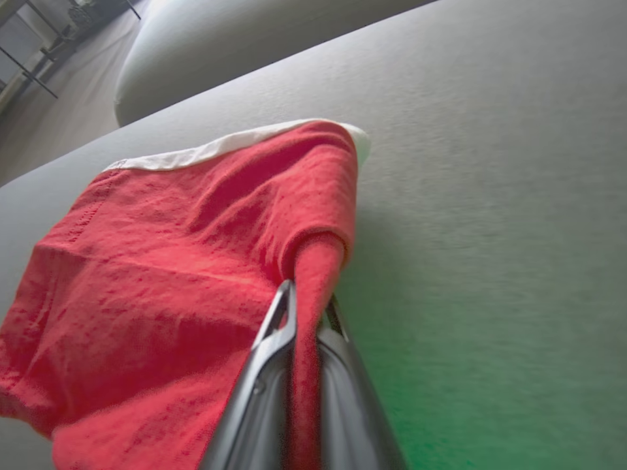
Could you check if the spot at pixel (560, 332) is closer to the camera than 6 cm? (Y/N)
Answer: N.
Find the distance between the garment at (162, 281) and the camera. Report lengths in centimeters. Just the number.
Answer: 12.8
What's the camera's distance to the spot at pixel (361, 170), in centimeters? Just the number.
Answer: 18.3
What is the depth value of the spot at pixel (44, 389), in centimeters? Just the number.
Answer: 12.3
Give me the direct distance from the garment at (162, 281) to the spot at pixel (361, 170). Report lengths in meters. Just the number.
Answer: 0.117
